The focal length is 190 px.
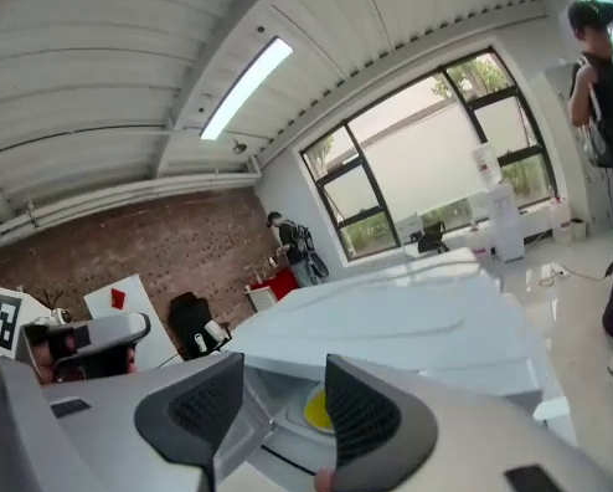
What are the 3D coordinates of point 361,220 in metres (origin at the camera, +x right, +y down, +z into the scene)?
(0.939, -0.438, 3.167)

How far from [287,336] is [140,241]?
2.62 m

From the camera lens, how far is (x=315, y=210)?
10.630 feet

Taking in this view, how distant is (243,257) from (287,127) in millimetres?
2305

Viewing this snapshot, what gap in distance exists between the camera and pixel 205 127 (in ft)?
5.07

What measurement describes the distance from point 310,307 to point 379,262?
2.84 meters

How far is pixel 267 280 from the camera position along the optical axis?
9.871 feet

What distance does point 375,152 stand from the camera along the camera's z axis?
273.0 cm

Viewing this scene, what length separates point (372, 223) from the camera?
308.1 centimetres

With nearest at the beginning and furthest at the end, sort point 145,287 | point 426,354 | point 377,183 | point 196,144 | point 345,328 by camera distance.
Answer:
1. point 426,354
2. point 345,328
3. point 145,287
4. point 196,144
5. point 377,183

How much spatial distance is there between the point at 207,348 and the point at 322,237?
247.6 centimetres

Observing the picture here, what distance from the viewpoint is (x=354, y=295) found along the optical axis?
0.32 m

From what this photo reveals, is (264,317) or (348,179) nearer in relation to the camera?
(264,317)

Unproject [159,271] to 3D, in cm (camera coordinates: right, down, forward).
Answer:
(-185.7, 29.0, 194.6)

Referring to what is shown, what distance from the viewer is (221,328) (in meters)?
2.04

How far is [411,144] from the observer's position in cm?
243.8

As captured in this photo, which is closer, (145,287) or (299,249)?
(145,287)
